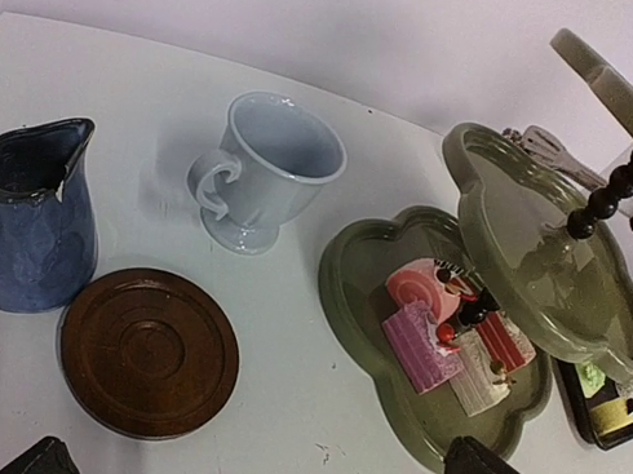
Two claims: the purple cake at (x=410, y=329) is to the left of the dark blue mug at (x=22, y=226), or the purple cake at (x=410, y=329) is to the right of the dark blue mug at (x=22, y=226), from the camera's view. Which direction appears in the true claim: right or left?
Right

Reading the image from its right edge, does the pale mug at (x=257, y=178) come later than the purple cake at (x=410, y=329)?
Yes

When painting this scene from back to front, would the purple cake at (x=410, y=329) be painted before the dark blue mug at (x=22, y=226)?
Yes

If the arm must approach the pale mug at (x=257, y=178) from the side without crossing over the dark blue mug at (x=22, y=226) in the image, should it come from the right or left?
Right

